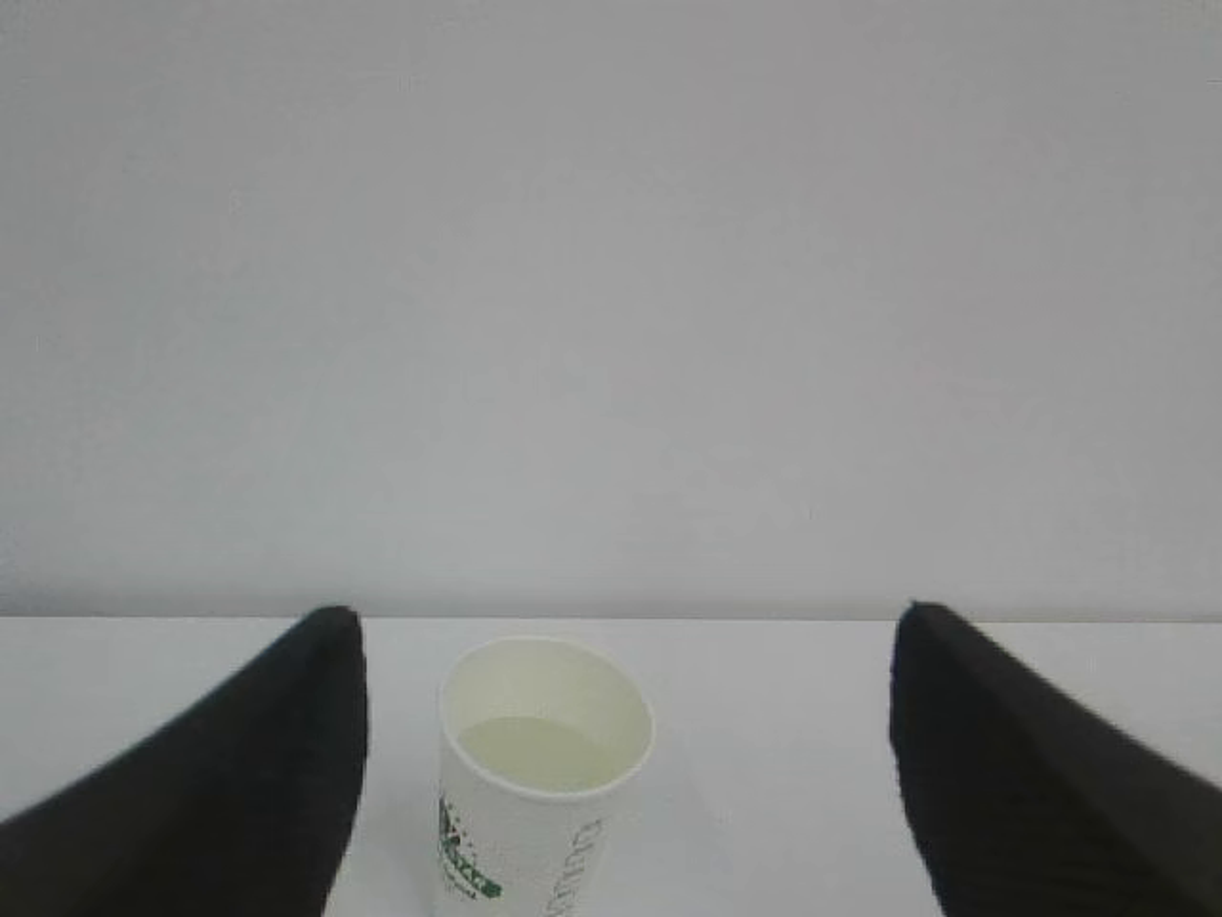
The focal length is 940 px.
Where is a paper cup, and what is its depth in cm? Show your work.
Position in the image: (527, 797)
Edge pixels: (442, 776), (629, 780)
Span in the image = sqrt((629 - 442)^2 + (780 - 776)^2) = 187 px
True span: about 6.3 cm
Depth = focal length * true span / span in the image = 940 * 6.3 / 187 = 31.7 cm
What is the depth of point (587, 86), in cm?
45.5
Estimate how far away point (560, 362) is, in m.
0.525
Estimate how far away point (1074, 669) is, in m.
0.633
